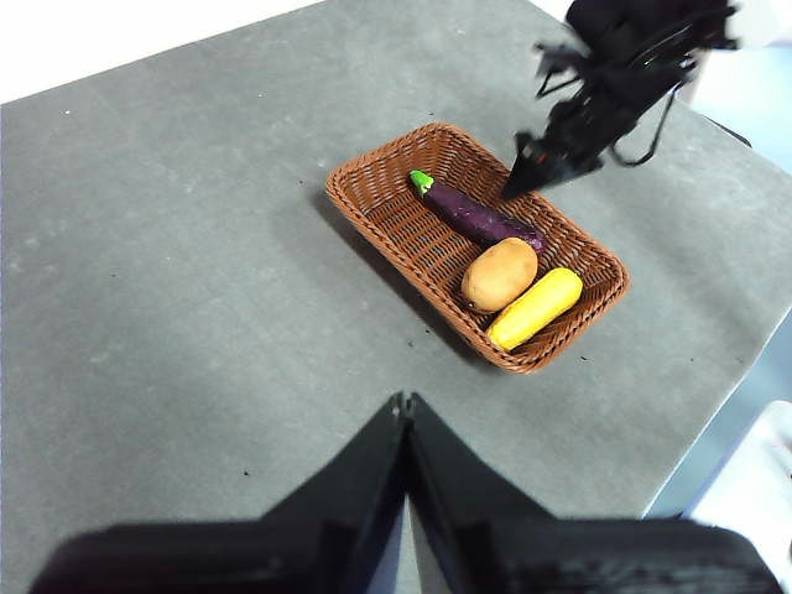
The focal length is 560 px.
Q1. If you had to point to where the yellow corn cob isn't, would you point right or left of centre?
A: right
B: left
A1. B

Q2. Sliding the camera sideways to get the yellow corn cob out of the shot quickest, which way should it move, right or left?
A: right
B: left
A2. B

